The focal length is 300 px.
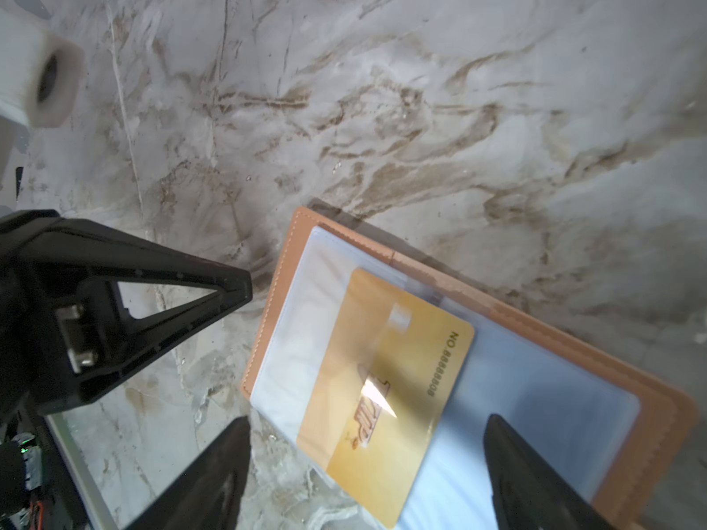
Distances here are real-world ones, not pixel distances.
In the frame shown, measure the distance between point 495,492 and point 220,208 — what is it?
0.20 m

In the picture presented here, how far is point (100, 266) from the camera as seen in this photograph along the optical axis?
0.12 m

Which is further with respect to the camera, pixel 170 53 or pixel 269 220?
pixel 170 53

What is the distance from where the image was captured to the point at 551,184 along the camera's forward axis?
0.336 feet

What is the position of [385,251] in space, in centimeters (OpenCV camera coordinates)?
(1.5, -0.6, 13.5)

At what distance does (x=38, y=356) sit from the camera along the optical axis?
0.389ft

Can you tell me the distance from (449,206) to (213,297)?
12.4 centimetres

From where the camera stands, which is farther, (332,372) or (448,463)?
(332,372)

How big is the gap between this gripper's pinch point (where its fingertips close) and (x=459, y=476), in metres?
0.04

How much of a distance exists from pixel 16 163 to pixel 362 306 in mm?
581

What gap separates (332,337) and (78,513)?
32.1 cm

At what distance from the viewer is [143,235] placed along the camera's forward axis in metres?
0.24

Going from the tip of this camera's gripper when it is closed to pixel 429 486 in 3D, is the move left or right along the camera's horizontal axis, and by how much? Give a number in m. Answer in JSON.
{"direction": "right", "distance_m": 0.025}

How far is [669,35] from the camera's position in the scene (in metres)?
0.09

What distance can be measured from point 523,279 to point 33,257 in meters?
0.17

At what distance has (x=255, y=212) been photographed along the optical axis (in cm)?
18.0

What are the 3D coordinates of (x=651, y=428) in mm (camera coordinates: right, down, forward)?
(89, 46, 84)

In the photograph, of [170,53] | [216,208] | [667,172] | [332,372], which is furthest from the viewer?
[170,53]

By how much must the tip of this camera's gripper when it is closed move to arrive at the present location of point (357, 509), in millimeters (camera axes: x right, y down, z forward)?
(-2, 56, 44)

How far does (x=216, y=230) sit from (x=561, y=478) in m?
0.20

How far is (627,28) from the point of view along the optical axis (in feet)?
0.30

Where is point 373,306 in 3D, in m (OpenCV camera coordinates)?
(0.009, 0.016, 0.125)

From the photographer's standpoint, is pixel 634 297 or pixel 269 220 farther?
pixel 269 220

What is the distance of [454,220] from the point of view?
12.0 cm

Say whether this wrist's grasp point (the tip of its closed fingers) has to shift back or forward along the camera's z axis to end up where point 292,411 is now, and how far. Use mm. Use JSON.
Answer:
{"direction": "forward", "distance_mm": 52}

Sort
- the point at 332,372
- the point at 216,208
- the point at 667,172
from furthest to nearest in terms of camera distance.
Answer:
the point at 216,208 > the point at 332,372 > the point at 667,172

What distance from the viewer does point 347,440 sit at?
0.13m
